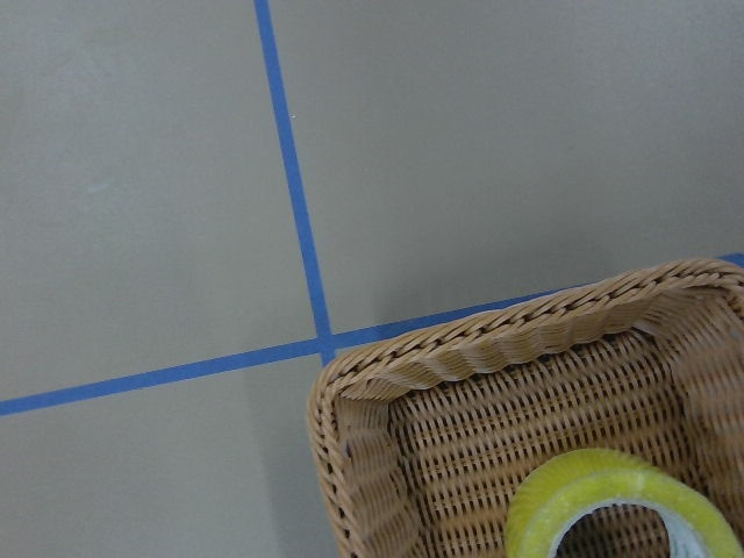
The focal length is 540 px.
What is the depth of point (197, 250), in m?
0.38
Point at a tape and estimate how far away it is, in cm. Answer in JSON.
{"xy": [582, 481], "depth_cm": 27.7}
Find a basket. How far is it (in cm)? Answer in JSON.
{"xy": [433, 421], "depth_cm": 33.8}
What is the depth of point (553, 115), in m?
0.36
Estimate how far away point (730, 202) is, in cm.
34.3
